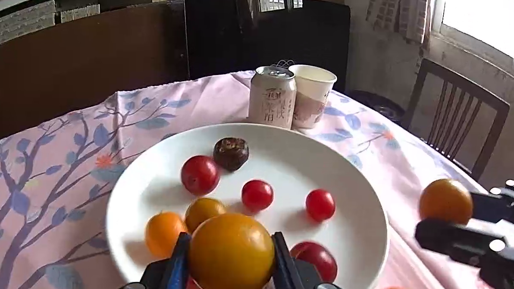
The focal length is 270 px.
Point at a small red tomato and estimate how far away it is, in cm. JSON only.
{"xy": [199, 172], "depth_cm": 25.0}
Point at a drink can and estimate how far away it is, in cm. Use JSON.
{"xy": [273, 84], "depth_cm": 32.5}
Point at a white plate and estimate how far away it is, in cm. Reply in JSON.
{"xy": [289, 160], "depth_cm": 31.2}
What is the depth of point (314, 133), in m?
0.382
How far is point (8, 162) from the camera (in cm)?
29.7
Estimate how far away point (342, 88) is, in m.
1.423
